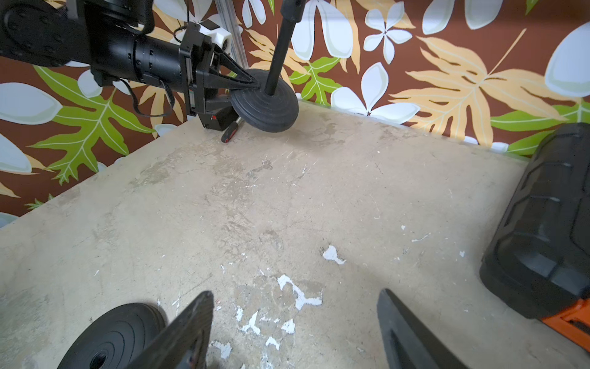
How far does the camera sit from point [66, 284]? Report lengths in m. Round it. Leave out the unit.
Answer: 0.31
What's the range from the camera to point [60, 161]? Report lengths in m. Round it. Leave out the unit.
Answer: 0.48
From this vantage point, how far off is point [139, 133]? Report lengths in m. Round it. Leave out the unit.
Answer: 0.59
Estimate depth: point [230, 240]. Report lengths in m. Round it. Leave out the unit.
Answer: 0.32
